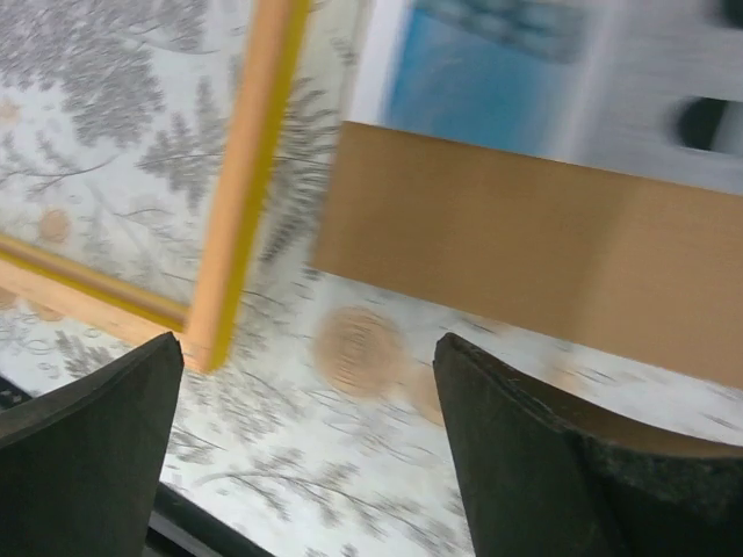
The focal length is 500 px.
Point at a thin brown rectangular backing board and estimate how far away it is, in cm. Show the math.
Pixel: (634, 266)
Endpoints: (552, 336), (590, 168)
Apparent span = √((590 - 552)² + (336 - 168)²) = 172 px
Physical span ≈ 6.1 cm
Depth = focal length · physical span / apparent span = 500 · 6.1 / 172 = 17.7 cm
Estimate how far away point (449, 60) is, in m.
0.185
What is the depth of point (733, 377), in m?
0.169
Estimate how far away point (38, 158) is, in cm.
26.3
